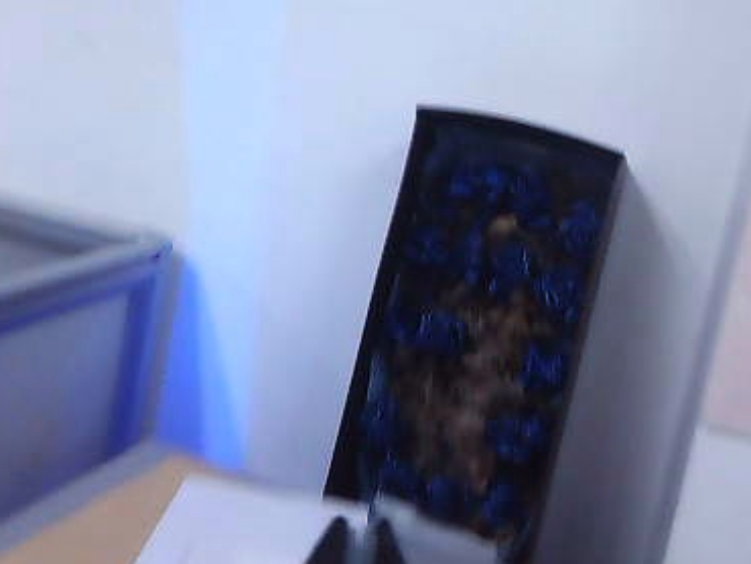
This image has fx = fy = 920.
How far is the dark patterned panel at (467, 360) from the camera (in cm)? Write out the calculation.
Real size ~ 39.4 cm
Opposite edges: (430, 515), (525, 127)
Apparent size = sqrt((525 - 430)**2 + (515 - 127)**2) = 399 px
Depth = focal length * real size / apparent size = 920 * 39.4 / 399 = 90.8 cm
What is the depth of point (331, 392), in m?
1.070
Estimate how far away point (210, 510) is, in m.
0.696
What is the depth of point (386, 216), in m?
1.043
